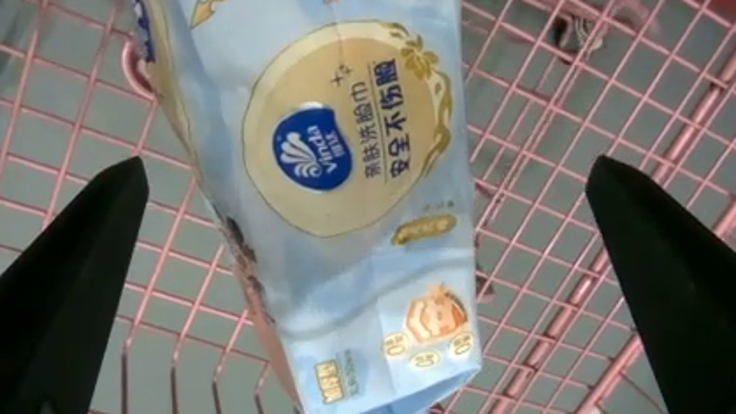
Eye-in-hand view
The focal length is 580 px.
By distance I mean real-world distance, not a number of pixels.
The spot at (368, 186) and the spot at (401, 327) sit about 0.054 metres from each other.
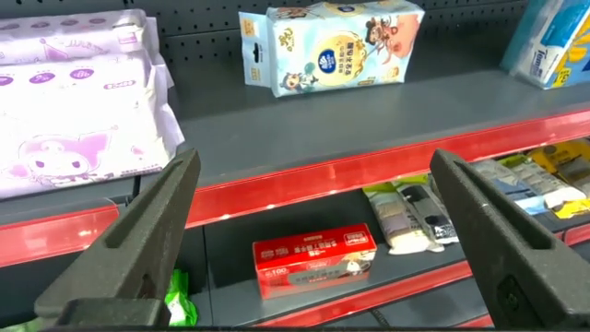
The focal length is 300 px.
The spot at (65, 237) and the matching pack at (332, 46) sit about 0.377 metres from each other.
